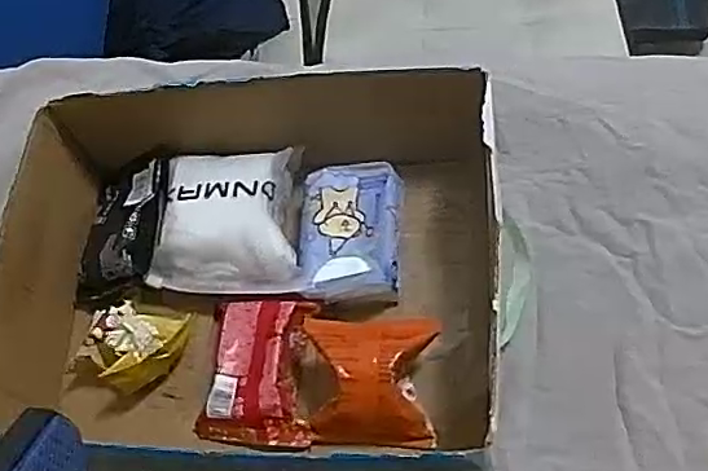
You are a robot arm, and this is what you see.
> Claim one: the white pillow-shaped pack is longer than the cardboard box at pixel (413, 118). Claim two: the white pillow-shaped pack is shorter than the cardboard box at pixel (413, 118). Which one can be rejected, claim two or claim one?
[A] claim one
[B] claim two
A
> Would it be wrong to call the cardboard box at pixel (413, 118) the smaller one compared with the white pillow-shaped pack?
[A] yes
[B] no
A
